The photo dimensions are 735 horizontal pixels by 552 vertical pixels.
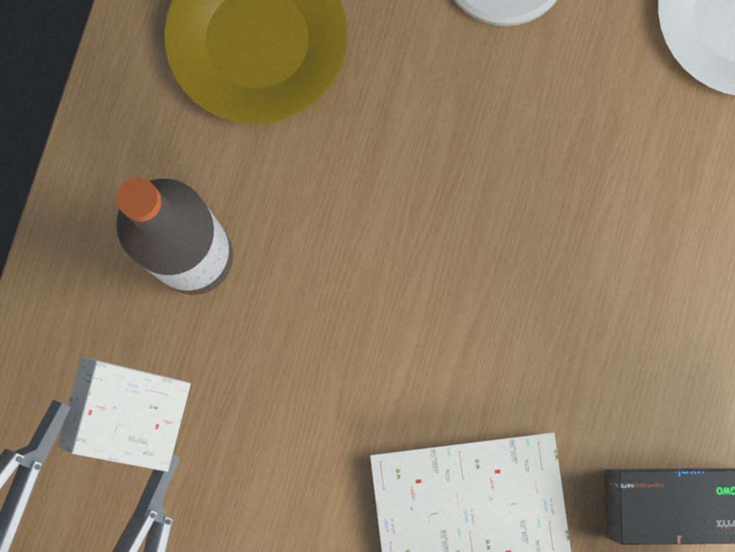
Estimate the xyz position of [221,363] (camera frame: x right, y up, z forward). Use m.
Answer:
(-0.140, -0.083, 1.210)

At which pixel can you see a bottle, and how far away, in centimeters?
(173, 234), 99.8 centimeters

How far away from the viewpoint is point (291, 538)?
118.9 cm

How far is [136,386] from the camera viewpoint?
0.94 m

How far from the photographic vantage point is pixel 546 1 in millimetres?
1236

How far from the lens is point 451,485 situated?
1.17m

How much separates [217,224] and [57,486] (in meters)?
0.30

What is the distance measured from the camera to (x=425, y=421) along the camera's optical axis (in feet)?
3.94

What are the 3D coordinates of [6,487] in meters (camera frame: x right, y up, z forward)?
(-0.341, -0.200, 1.196)

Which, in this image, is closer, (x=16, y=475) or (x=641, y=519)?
(x=16, y=475)

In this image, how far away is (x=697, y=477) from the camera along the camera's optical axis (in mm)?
1121

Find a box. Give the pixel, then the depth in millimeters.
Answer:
(123, 415), 938 millimeters

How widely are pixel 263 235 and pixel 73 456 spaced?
0.28 m

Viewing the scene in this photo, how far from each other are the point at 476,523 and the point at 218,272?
33.2 centimetres

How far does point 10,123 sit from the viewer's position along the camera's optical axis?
6.894 ft

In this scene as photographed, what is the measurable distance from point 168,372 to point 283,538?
7.53 inches

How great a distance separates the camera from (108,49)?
124.9 cm

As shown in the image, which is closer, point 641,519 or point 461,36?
point 641,519

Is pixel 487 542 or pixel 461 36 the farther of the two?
pixel 461 36
